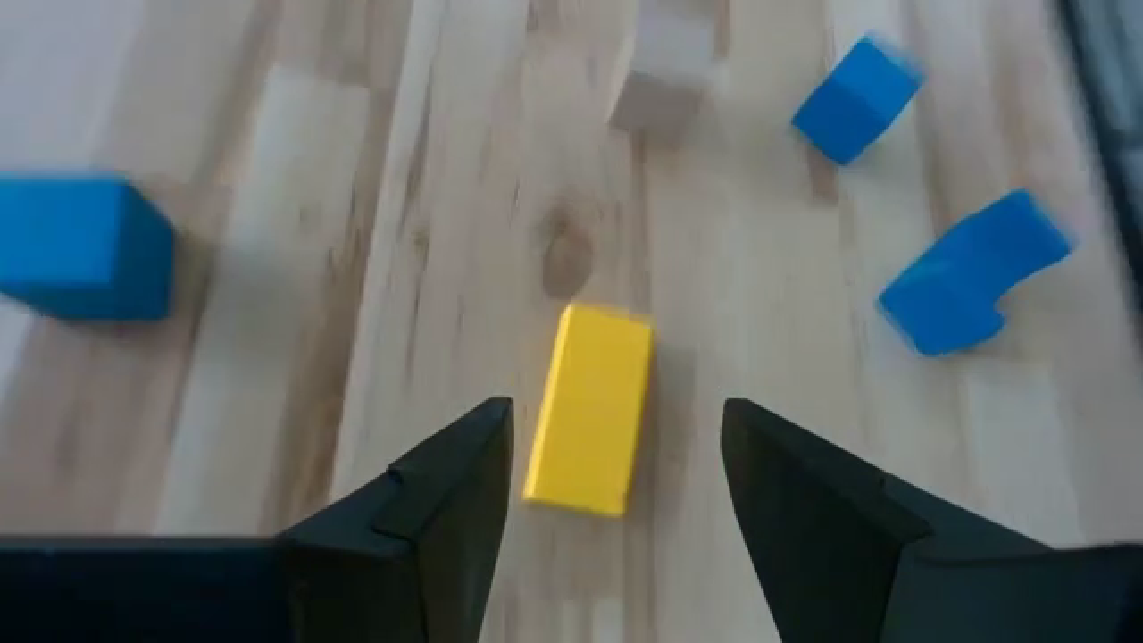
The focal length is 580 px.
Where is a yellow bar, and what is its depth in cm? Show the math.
Position in the image: (590, 409)
Edge pixels: (573, 509), (611, 307)
Apparent span = sqrt((611 - 573)**2 + (509 - 307)**2) = 206 px
Actual span ~ 6.2 cm
Distance = focal length * actual span / apparent span = 580 * 6.2 / 206 = 17.5 cm
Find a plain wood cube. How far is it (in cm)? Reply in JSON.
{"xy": [665, 86], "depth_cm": 20.1}
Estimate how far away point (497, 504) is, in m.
0.089
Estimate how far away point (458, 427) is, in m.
0.090
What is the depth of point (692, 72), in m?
0.200
